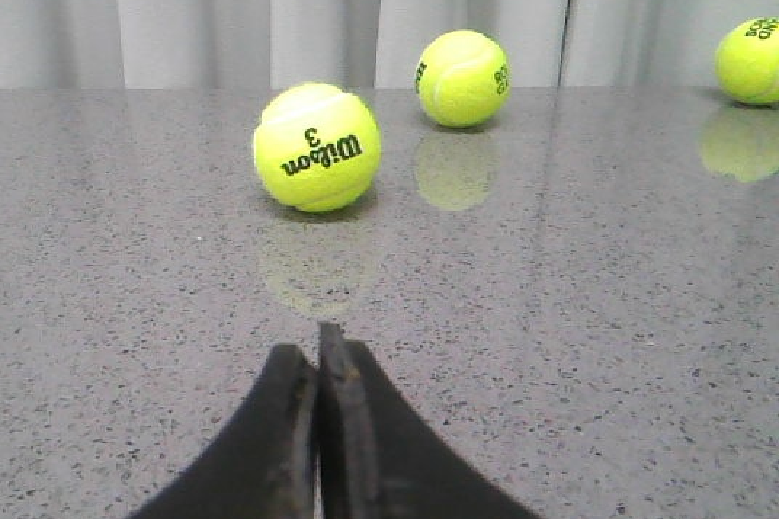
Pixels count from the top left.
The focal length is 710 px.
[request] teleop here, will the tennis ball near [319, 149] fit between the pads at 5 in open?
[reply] yep
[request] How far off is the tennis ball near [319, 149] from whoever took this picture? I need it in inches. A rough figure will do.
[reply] 14 in
